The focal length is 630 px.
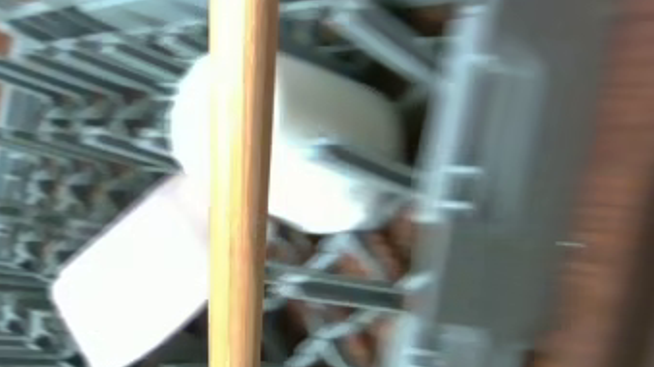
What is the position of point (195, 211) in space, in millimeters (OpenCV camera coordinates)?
(-57, 12, 269)

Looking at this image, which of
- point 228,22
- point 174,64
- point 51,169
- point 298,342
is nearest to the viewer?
point 228,22

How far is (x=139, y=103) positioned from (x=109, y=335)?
0.731ft

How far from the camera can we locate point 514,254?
0.793 ft

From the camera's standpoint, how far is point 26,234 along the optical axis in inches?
19.55

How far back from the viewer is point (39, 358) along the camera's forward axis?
45.3cm

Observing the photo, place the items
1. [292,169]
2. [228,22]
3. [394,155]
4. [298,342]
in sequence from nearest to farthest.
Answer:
[228,22] → [292,169] → [394,155] → [298,342]

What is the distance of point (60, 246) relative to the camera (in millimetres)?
472

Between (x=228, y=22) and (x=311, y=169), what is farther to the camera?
(x=311, y=169)

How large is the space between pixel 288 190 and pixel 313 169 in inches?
0.54

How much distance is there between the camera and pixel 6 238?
528 millimetres

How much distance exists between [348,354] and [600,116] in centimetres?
15.1

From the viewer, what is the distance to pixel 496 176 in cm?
22.8

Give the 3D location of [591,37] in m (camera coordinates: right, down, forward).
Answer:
(0.103, -0.057, 0.276)

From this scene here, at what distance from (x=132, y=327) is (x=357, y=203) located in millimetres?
116

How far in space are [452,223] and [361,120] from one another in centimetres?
8.6

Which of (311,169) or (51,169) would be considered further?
(51,169)

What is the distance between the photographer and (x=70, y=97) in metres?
0.500

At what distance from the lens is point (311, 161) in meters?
0.252

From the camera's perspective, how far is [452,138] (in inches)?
8.07

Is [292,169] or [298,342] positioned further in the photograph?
[298,342]

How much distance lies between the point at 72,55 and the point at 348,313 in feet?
0.985

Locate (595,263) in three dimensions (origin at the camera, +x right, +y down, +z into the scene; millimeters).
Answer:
(104, 32, 265)
